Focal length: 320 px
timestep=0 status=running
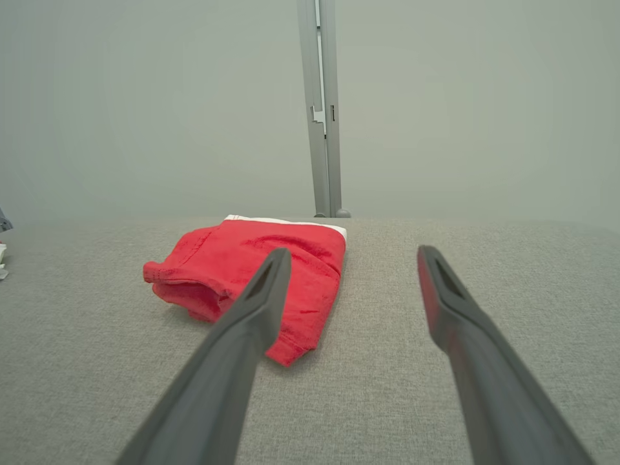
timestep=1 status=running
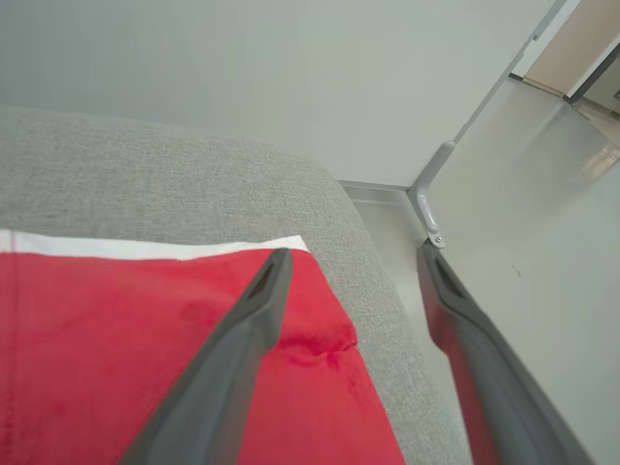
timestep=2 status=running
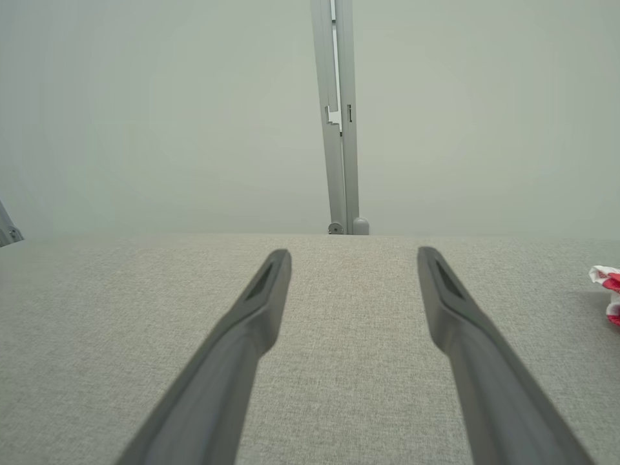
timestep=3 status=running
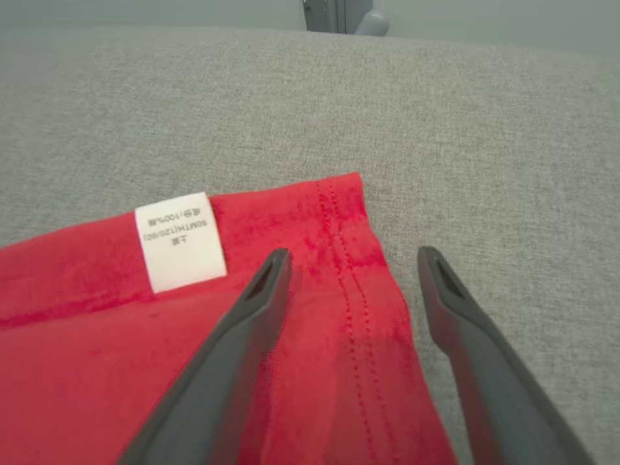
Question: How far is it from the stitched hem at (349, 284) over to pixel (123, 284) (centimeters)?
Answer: Around 8.9 centimeters, point to point.

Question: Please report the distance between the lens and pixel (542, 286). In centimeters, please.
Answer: The depth is 12.5 centimeters.

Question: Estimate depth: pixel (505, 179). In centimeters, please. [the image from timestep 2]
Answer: Somewhere near 64.5 centimeters.

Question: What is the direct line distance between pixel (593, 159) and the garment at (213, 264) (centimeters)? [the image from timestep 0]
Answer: It's about 85.2 centimeters.

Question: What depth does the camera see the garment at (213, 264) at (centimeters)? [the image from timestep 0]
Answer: 28.8 centimeters.

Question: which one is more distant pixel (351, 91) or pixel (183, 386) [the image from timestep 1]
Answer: The more distant is pixel (351, 91).

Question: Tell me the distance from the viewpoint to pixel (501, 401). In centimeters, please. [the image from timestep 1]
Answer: The camera is 5.7 centimeters from pixel (501, 401).

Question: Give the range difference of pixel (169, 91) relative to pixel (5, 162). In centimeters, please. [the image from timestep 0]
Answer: -17.0 centimeters, approximately.

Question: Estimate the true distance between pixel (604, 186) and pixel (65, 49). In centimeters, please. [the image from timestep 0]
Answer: ~132.2 centimeters

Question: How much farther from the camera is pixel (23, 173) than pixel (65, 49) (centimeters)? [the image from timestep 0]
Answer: Around 18.2 centimeters, I think.

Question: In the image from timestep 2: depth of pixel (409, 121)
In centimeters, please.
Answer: Roughly 64.1 centimeters from the viewpoint.

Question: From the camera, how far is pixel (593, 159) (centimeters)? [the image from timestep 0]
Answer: It's roughly 66.3 centimeters from the lens.

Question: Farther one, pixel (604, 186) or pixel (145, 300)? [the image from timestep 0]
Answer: It's pixel (604, 186).

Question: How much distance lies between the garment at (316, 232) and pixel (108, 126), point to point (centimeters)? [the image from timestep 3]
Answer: It comes to 13.7 centimeters.

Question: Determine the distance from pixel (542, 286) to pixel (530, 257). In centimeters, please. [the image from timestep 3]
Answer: Close to 1.3 centimeters.

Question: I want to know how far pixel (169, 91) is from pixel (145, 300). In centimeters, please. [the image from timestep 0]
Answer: About 61.5 centimeters.

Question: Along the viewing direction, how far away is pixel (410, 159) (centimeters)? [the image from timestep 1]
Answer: It's roughly 78.8 centimeters from the lens.

